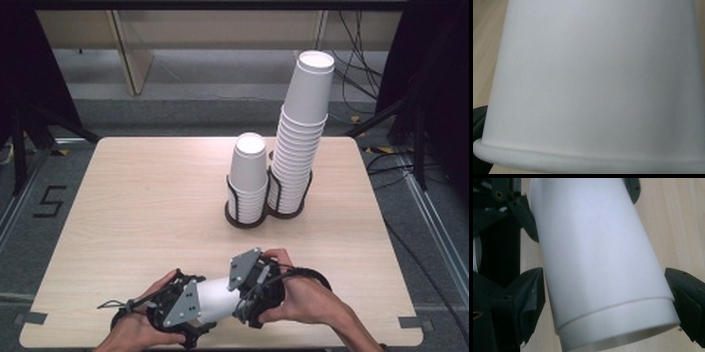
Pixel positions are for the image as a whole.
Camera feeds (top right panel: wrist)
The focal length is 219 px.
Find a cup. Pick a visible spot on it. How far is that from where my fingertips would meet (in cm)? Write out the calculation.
Where the fingertips would meet: pixel (588, 111), depth ≈ 11.2 cm
Cup: pixel (597, 84), depth ≈ 5.4 cm
Ahead = object depth - fingertip depth = 5.4 - 11.2 = -5.8 cm
Right of the fingertips ≈ -0.3 cm
Down from the fingertips ≈ -1.0 cm
Straight-line distance = √(ahead² + right² + down²) = √((-5.8)² + (-0.3)² + (-1.0)²) = 5.9 cm
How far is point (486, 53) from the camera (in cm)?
21.5
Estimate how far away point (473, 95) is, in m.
0.192
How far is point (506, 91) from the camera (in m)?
0.063
